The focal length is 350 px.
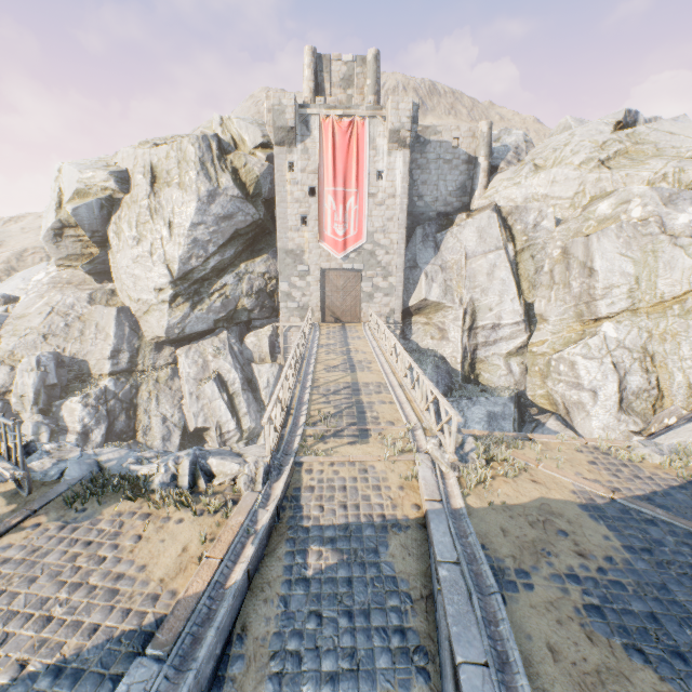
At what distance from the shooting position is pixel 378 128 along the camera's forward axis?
2281 centimetres

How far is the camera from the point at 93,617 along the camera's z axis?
4680mm

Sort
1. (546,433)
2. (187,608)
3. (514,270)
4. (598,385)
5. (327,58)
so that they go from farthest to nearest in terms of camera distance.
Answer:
1. (327,58)
2. (514,270)
3. (546,433)
4. (598,385)
5. (187,608)

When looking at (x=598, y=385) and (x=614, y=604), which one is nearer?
(x=614, y=604)

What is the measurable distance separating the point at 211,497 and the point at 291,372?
587cm

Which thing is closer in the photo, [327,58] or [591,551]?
[591,551]

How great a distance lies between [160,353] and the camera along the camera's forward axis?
83.9 feet

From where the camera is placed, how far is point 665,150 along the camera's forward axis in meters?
21.7

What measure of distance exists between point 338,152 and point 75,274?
76.8 feet

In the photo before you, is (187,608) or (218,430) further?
(218,430)

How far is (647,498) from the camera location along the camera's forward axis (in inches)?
283

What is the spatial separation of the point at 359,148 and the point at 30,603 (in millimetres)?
25217

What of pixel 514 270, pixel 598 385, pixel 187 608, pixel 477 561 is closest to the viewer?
pixel 187 608

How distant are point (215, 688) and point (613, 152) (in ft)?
104

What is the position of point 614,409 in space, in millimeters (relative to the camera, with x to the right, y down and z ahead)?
(13626, 3208, 17547)

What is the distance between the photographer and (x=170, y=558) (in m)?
5.62

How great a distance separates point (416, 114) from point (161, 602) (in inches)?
1060

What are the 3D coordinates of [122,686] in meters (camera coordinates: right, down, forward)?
(-2.48, 3.78, 3.85)

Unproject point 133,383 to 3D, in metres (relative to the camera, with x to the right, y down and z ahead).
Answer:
(-14.83, 2.60, 24.16)

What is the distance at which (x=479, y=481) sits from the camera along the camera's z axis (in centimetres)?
768

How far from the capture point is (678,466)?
814 cm

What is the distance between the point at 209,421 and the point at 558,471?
21.6 metres

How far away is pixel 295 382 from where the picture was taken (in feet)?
43.9
